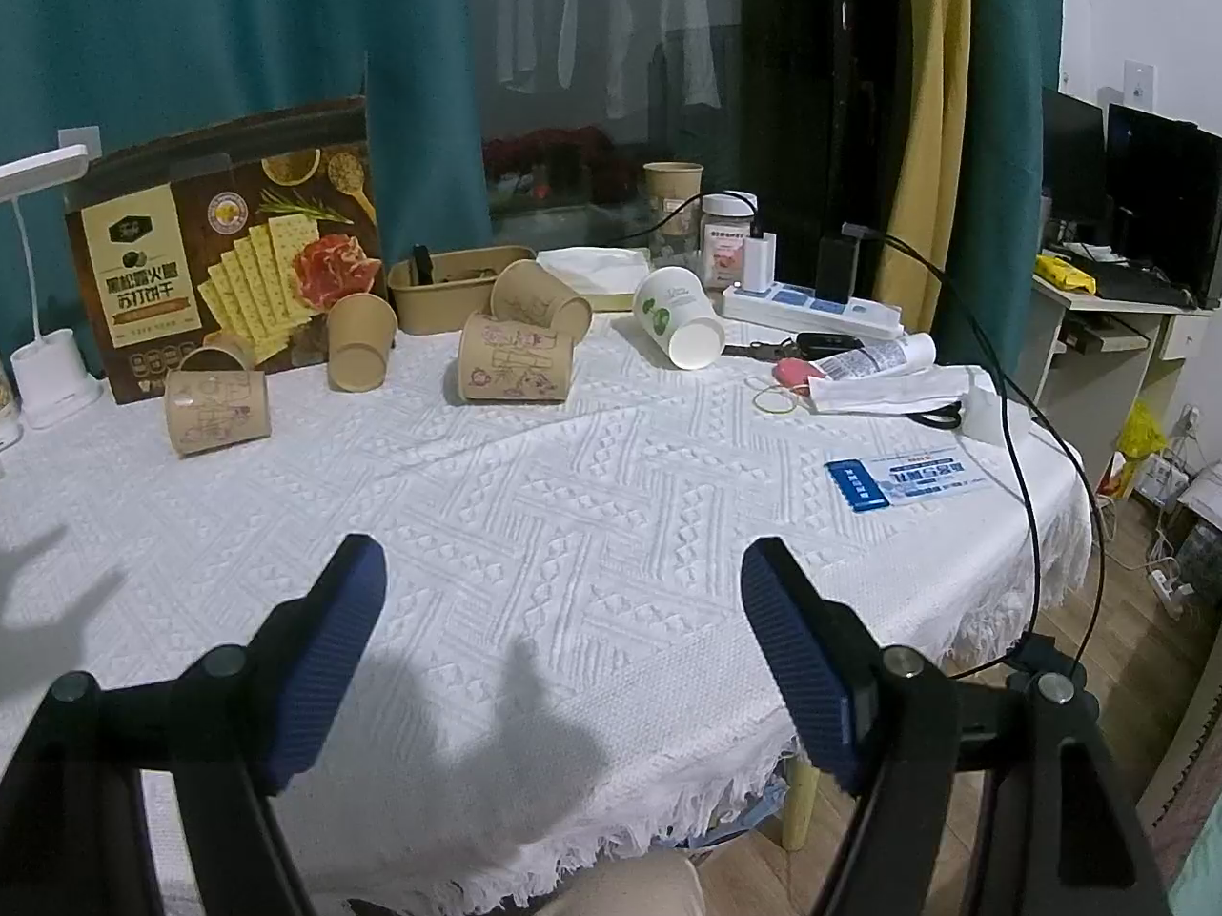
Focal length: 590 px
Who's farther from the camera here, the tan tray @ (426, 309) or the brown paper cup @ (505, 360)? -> The tan tray.
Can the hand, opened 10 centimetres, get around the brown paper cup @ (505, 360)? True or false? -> True.
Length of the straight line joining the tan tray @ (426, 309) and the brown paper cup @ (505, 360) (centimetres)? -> 19.4 centimetres.
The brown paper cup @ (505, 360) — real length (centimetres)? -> 8.6 centimetres.
